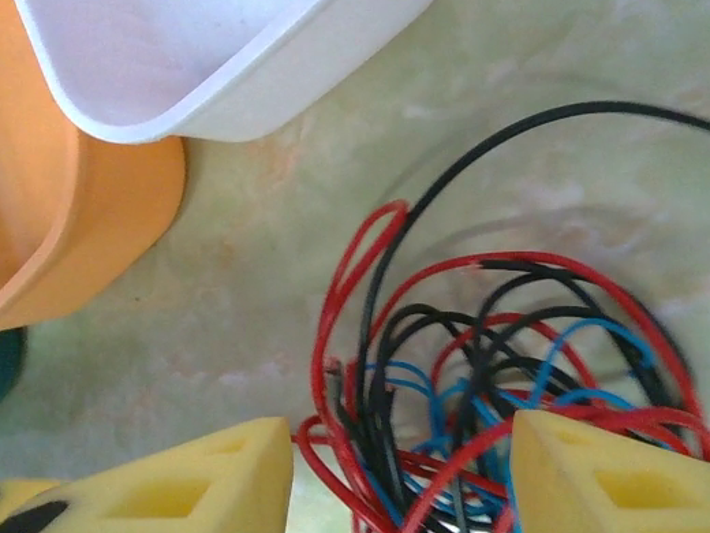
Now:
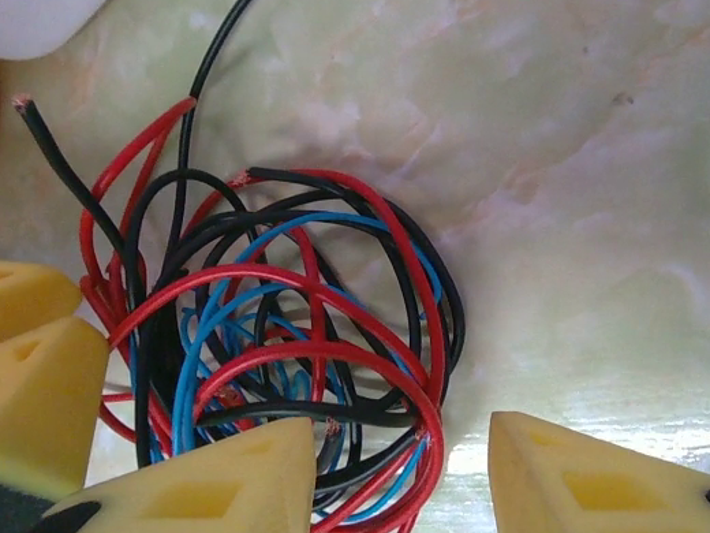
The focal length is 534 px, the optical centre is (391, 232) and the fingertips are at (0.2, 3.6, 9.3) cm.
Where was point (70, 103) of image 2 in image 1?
[267, 180]
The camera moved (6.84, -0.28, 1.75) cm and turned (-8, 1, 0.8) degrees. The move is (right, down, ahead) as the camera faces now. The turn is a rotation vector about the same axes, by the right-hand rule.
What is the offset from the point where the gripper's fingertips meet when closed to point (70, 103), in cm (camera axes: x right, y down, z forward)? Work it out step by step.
Match in image 1: (267, 180)
Lens distortion: small
Without the rotation = (267, 180) rotated by (8, -1, -0.8) degrees = (253, 105)
Disparity in x = 253 - 70 = 183 px
Pixels from centre = 253 - 391 = -138 px
Depth = (focal length * move right - pixels from centre * move ahead) / disparity = (534 * 6.84 - (-138) * 1.75) / 183 = (3652.56 - (-241.5)) / 183 = 3894.06 / 183 = 21.3 cm
Right of the camera: about -13.0 cm
Down from the camera: about -5.2 cm
From the fingertips = (right, down, depth) - fingertips = (-13.0, -5.2, 21.3) - (0.2, 3.6, 9.3) = (-13.2, -8.8, 12.0) cm
Between the fingers? no
